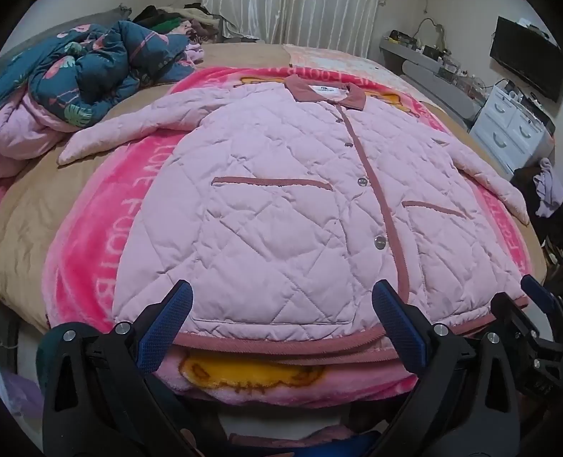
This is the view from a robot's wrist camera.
i need the depth for the spot at pixel (352, 110)
(in centimetres) Roughly is fine.

46 centimeters

From where this photo was taken, how far away is the spot at pixel (330, 119)? (in centimetres) Roughly is fine.

41 centimeters

Give the 3D distance separating the spot at pixel (366, 252) and the spot at pixel (260, 385). (in centimetres) Roughly is fine.

18 centimeters

Can you tell if the spot at pixel (391, 131) is closer to the camera than the spot at pixel (117, 285)? Answer yes or no.

no

Give the depth of the spot at pixel (225, 243) relative to the camera. (in centimetres) Roughly is fine.

20 centimeters

Can you tell how far the spot at pixel (366, 252) is from the camera? (in centimetres) Roughly is fine.

21 centimeters

Depth to the spot at pixel (260, 385), please. (in centimetres) Roughly is fine.

18 centimeters

Distance, the spot at pixel (352, 110) to the spot at pixel (330, 119)? (in centimetres) Roughly is fine.

10 centimeters

